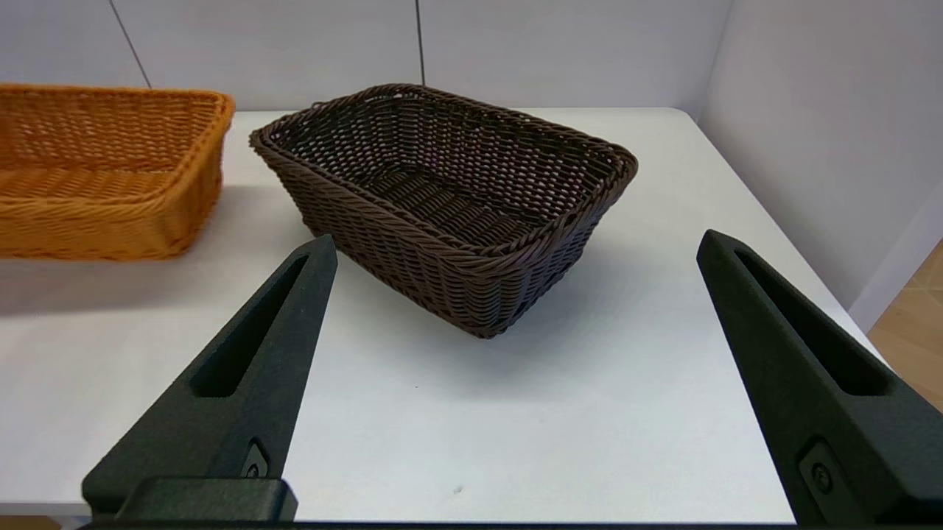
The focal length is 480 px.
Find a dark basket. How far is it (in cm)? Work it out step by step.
Position in the image: (457, 191)
Endpoints: (366, 270), (478, 101)
Size in pixels = sqrt((478 - 366)**2 + (270 - 101)**2) = 203 px
Actual size ~ 19.5 cm
Distance from the camera = focal length * actual size / size in pixels = 480 * 19.5 / 203 = 46.1 cm
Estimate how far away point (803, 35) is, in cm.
46.8
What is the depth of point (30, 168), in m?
0.558
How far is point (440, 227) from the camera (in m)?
0.462
